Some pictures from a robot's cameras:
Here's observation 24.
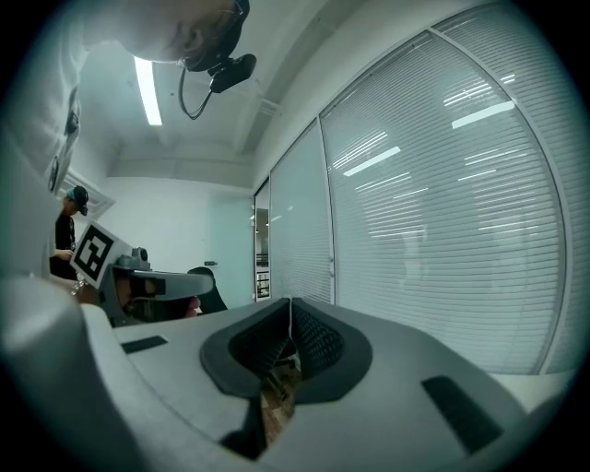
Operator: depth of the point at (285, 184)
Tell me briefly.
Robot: I'd estimate 1.49 metres.
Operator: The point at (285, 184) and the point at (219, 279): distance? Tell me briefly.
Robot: I'd say 1.92 metres.
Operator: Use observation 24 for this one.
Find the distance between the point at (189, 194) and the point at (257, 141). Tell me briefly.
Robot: Around 1.73 metres, point to point.
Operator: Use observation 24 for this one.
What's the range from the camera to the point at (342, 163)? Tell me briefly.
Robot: Maybe 0.83 metres.
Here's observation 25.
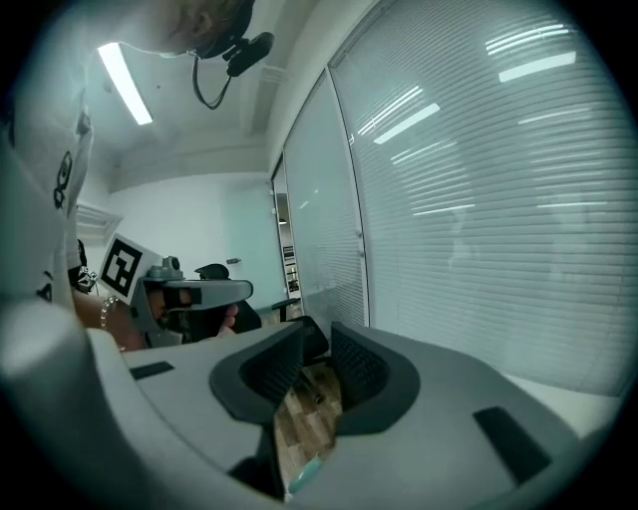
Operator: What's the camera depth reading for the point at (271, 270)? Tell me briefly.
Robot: The depth is 2.42 metres.
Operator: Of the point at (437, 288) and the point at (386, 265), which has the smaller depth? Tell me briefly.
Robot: The point at (437, 288), I think.
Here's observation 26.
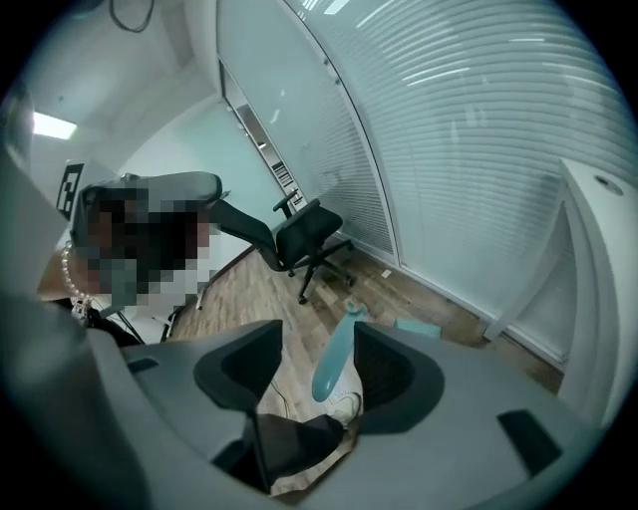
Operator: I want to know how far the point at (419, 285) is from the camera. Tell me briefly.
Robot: Maybe 0.80 metres.
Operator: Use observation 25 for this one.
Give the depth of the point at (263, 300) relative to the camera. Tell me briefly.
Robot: Roughly 2.35 metres from the viewpoint.
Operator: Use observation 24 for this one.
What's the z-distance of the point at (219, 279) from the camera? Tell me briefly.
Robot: 2.16 metres, roughly.
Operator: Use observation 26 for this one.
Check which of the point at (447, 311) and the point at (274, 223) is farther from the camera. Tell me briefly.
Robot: The farther one is the point at (274, 223).
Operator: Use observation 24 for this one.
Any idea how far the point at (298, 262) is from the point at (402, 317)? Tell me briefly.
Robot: About 0.87 metres.
